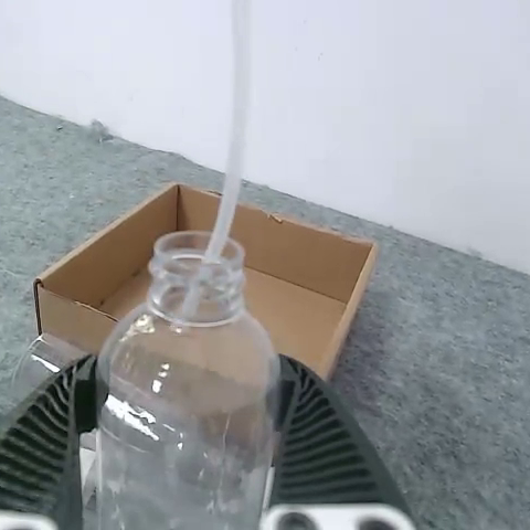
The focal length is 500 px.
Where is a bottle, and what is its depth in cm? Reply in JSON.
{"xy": [188, 375], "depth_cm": 11.2}
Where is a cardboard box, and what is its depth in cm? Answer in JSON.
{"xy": [308, 273], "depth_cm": 35.4}
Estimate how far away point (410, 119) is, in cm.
41.0
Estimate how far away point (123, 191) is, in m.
0.465
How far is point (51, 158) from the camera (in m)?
0.513
